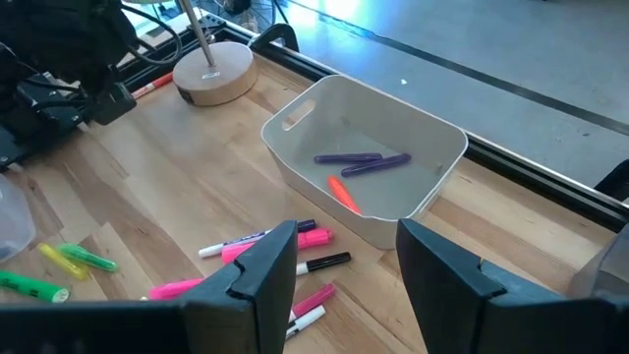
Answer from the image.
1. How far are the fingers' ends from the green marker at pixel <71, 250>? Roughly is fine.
16 inches.
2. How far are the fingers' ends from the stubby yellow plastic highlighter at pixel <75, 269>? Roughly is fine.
16 inches.
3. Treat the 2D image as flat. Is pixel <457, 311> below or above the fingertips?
Below.
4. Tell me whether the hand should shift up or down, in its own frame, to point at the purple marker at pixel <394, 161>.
Down.
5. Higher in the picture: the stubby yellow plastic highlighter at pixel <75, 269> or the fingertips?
The fingertips.
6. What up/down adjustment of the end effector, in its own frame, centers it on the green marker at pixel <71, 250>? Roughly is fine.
6 inches down.
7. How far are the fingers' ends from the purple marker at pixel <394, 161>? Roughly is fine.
12 inches.
